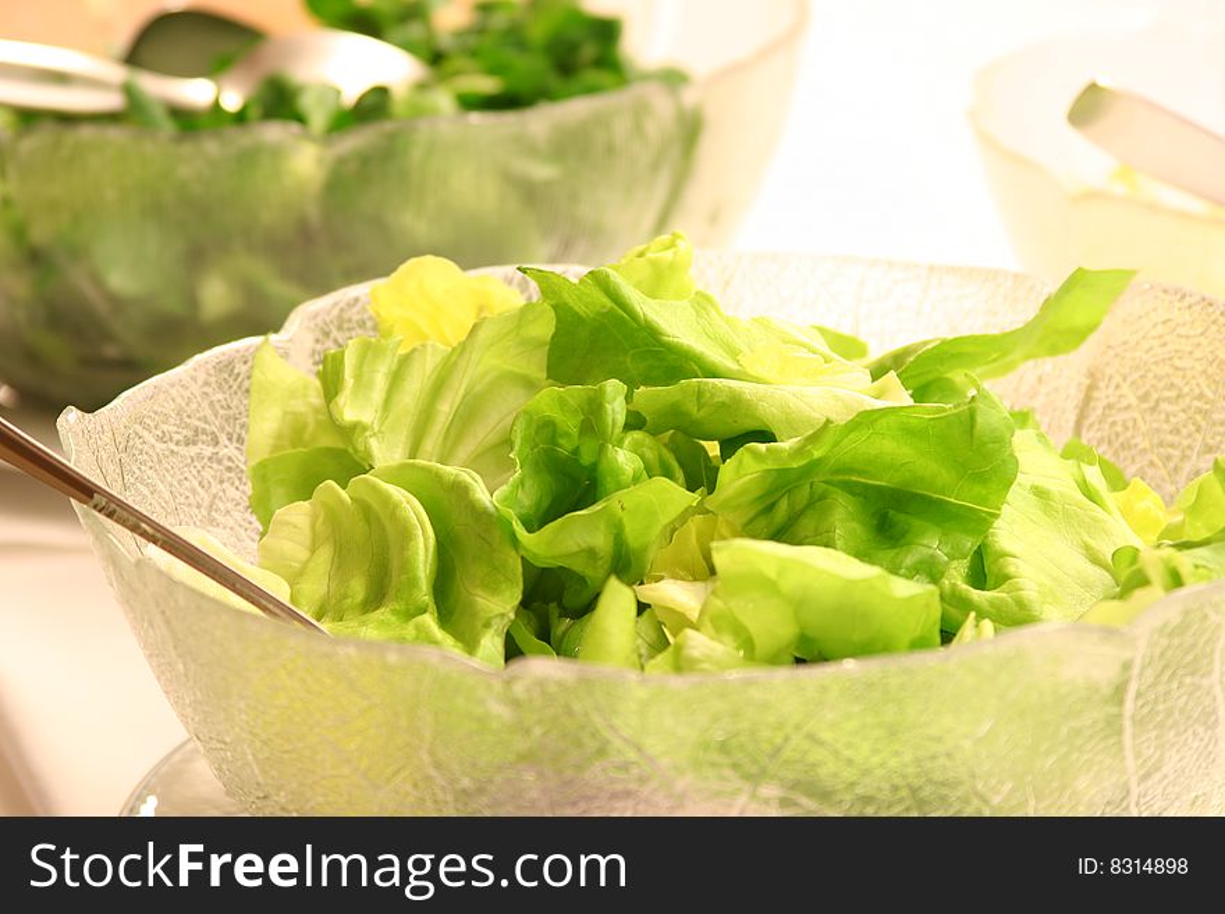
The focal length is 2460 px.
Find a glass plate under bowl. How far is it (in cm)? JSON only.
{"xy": [180, 788], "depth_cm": 57.7}
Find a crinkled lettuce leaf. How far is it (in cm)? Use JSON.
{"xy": [671, 331], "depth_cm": 52.8}
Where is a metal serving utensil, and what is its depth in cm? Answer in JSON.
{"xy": [188, 42], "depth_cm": 92.0}
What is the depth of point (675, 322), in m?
0.533
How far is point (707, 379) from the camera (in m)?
0.519
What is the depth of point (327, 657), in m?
0.446
